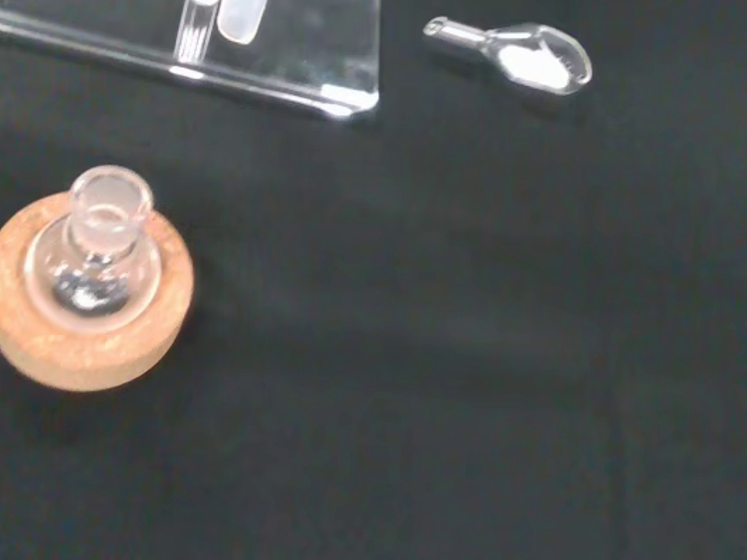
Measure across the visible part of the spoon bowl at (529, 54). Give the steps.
Real size ~ 10.8 cm
Edges: (426, 26), (591, 71)
Apparent size = sqrt((591 - 426)**2 + (71 - 26)**2) = 171 px
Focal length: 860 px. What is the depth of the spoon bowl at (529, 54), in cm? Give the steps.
Depth = focal length * real size / apparent size = 860 * 10.8 / 171 = 54.3 cm
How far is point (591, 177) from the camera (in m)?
0.51
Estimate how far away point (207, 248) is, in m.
0.40
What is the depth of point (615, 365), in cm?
45.1
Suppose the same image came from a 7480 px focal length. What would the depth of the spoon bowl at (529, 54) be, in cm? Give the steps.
Depth = focal length * real size / apparent size = 7480 * 10.8 / 171 = 472.4 cm
